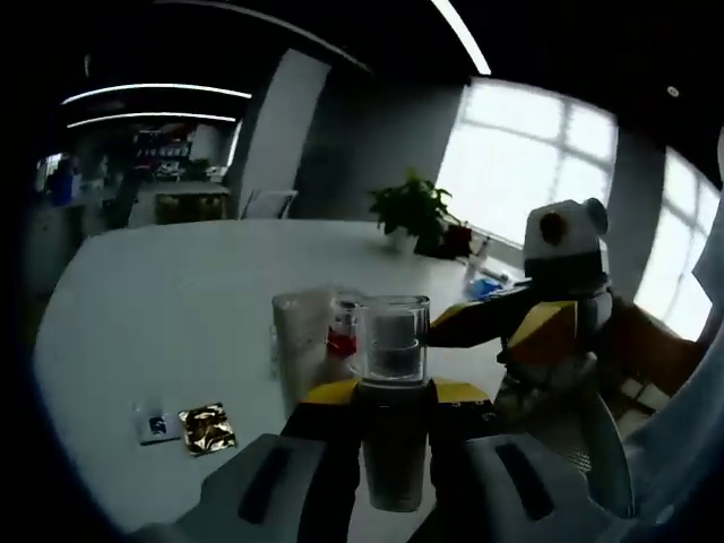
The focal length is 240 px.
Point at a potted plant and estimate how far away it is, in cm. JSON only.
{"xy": [411, 209], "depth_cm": 96.2}
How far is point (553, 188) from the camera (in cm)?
171.8
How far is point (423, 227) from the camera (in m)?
0.956
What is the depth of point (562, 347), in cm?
8.7
